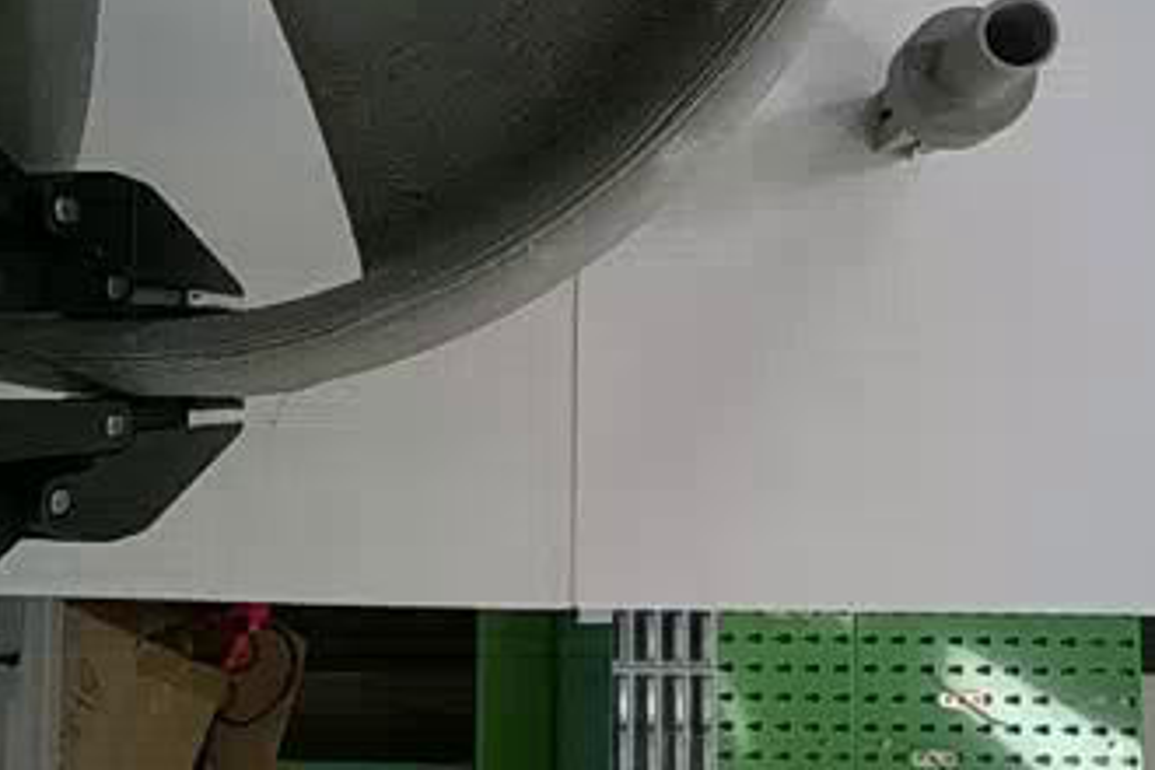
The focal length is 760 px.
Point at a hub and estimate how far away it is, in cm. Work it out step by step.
Pixel: (964, 78)
Opposite edges: (901, 46), (1024, 107)
Span in pixels = sqrt((1024 - 901)**2 + (107 - 46)**2) = 137 px
Real span ~ 6.6 cm
Distance from the camera = focal length * real span / span in pixels = 760 * 6.6 / 137 = 36.6 cm
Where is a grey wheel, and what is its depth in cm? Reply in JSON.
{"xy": [498, 264], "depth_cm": 11.9}
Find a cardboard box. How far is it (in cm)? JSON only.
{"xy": [134, 684], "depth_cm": 74.3}
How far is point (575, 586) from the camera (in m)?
0.442
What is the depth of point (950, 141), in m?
0.395
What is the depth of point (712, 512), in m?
0.444
